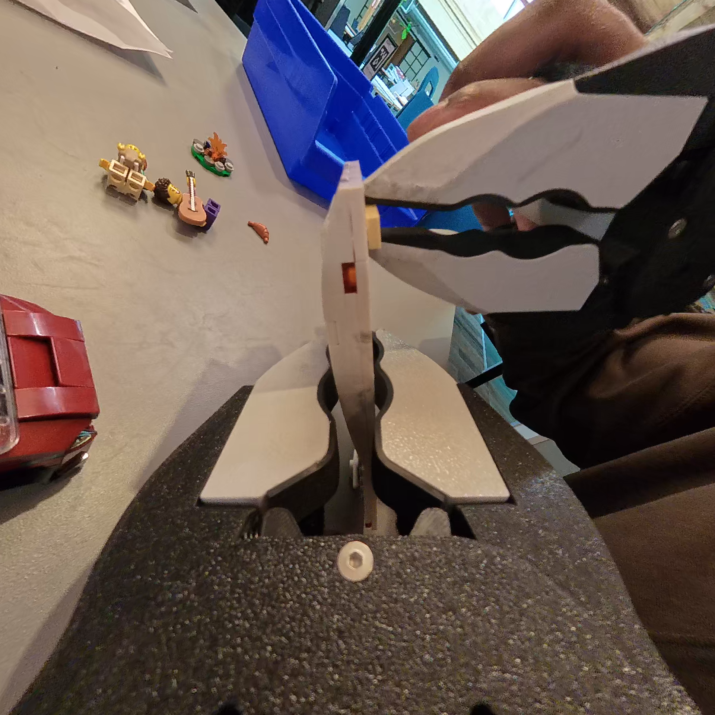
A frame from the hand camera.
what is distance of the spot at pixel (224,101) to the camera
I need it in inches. 13.0 in.
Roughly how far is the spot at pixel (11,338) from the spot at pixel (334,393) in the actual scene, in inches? 3.5 in.
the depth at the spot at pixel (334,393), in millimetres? 106 mm.
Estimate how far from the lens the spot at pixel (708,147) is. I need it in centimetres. 8.9 cm.
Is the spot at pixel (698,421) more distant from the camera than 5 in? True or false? True.
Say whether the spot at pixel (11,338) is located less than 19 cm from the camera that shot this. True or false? True.
